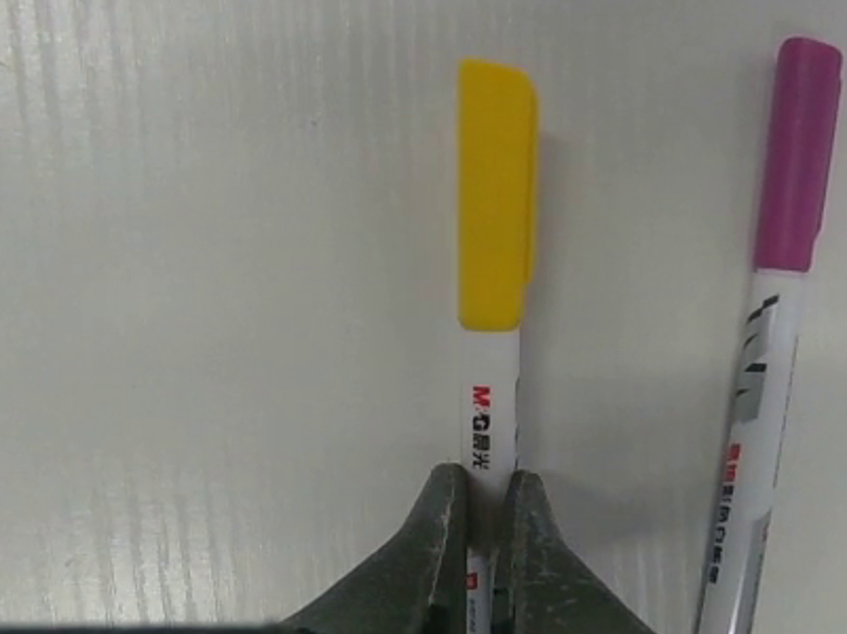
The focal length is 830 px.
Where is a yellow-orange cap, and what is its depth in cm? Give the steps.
Pixel: (497, 98)
Edges: (498, 66), (498, 330)
Size in the image = 330 - 66 = 264 px
Actual size ~ 4.1 cm
Depth = focal length * actual size / size in the image = 830 * 4.1 / 264 = 12.9 cm
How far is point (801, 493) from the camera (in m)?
0.174
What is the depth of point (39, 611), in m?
0.151
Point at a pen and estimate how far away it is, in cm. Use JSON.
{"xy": [807, 89], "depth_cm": 14.9}
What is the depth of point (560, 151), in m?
0.153
